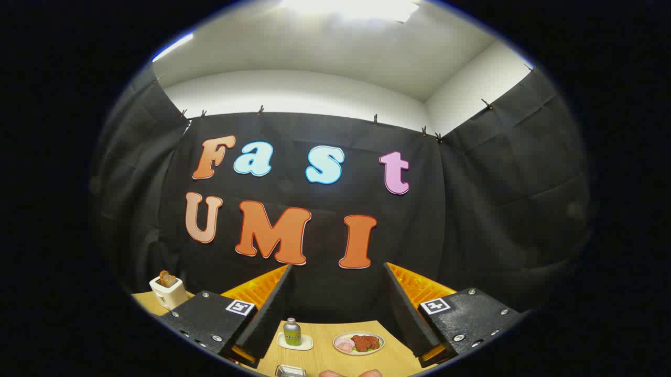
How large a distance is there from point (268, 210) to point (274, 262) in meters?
0.281

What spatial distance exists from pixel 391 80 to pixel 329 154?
172.8cm

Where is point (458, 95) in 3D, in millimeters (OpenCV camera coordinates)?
(1247, -1198, 1147)

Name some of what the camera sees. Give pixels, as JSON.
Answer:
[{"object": "food plate", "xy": [358, 343]}, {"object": "bottle", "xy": [292, 332]}, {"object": "tabletop", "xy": [320, 358]}]

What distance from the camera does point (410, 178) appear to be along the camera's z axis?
89.1 centimetres

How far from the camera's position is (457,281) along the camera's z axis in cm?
58.5

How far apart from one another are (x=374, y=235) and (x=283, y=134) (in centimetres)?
78.5

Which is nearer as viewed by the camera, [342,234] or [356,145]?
[342,234]

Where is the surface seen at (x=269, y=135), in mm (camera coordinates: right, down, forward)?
(-396, -392, 864)

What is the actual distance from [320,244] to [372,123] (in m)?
0.853

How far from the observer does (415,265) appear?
761mm

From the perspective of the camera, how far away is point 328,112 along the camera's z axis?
1427 millimetres

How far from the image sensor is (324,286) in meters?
0.689

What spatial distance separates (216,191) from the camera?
739 millimetres

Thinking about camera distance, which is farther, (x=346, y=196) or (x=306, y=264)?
(x=346, y=196)

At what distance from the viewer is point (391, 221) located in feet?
2.661

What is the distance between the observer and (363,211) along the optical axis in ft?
2.642

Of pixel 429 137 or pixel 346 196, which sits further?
pixel 429 137
